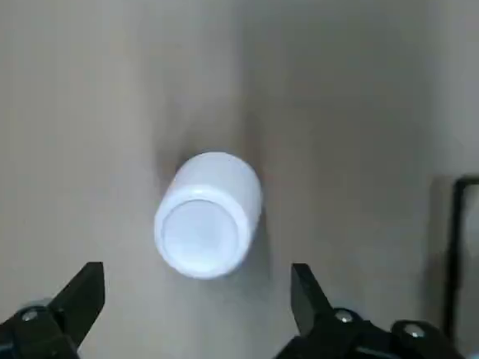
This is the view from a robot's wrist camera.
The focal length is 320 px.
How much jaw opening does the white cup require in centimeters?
5.7
